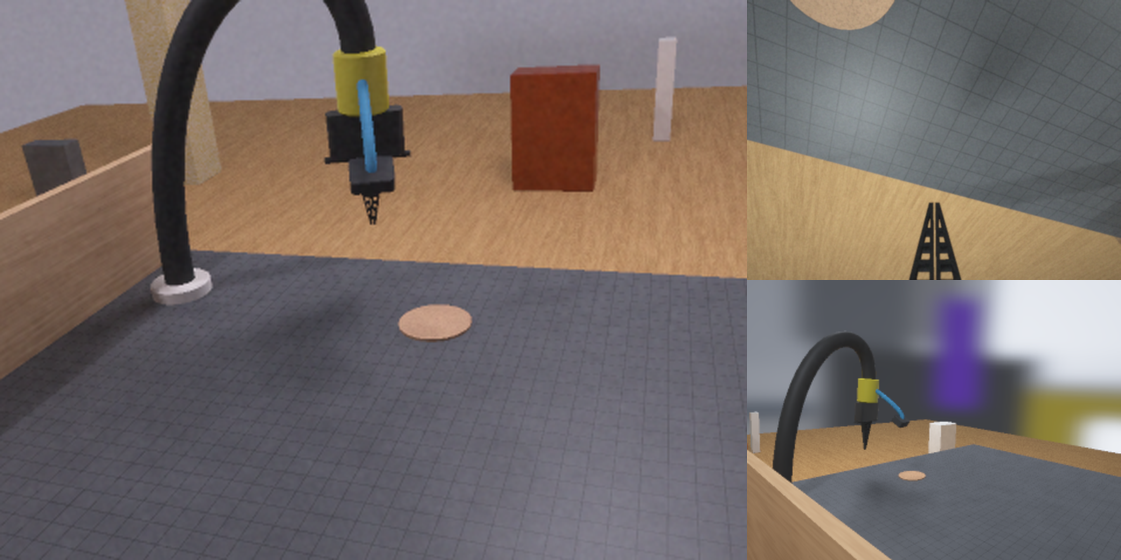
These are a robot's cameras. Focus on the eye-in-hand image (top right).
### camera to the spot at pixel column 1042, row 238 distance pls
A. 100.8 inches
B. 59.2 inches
B

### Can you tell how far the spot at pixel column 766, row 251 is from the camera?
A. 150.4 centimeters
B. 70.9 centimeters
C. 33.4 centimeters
A

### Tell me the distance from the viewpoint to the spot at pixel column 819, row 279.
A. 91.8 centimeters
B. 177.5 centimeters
B

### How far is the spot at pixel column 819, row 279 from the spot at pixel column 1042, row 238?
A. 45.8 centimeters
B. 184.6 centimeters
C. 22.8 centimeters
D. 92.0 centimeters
B

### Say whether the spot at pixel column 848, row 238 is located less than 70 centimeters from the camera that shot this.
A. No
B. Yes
A

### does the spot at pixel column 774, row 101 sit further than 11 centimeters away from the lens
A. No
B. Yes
B

